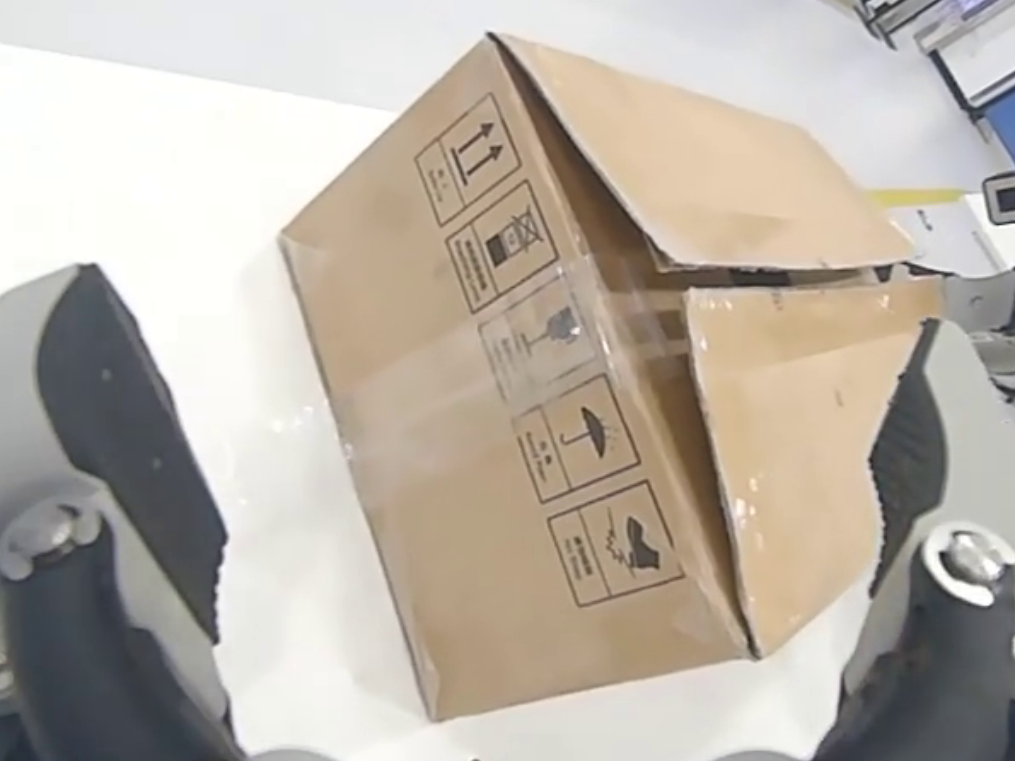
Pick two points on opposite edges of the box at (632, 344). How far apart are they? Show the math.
Physical size ≈ 23.1 cm
Endpoints: (541, 47), (728, 657)
Apparent size = √((728 - 541)² + (657 - 47)²) = 638 px
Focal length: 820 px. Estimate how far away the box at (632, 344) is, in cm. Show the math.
Depth = focal length · physical size / apparent size = 820 · 23.1 / 638 = 29.7 cm
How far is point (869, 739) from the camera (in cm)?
6.6
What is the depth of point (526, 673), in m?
0.313
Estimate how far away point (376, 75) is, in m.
1.548
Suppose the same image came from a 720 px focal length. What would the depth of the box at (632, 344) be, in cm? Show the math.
Depth = focal length · physical size / apparent size = 720 · 23.1 / 638 = 26.1 cm
